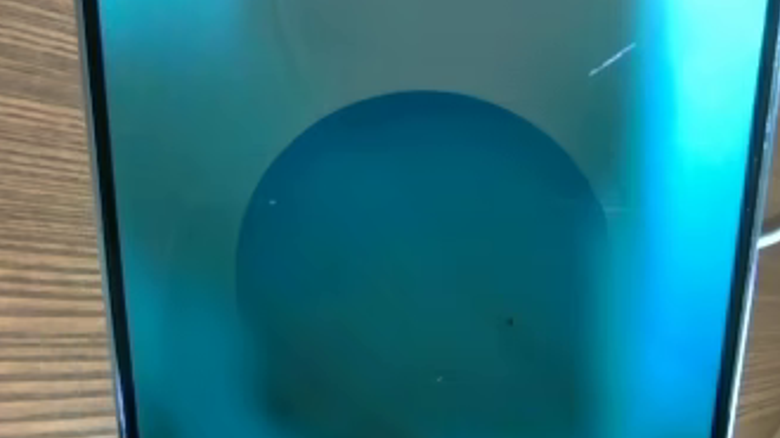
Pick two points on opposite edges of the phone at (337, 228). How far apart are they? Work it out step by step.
True size: about 6.7 cm
Edge pixels: (100, 228), (755, 228)
Size in the image = 755 - 100 = 655 px
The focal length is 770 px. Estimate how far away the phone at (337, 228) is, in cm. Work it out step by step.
Depth = focal length * true size / size in the image = 770 * 6.7 / 655 = 7.9 cm
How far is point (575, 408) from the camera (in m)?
0.084
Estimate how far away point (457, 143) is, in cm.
7.6
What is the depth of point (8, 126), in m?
0.203
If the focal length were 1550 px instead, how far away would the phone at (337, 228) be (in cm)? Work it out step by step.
Depth = focal length * true size / size in the image = 1550 * 6.7 / 655 = 15.9 cm
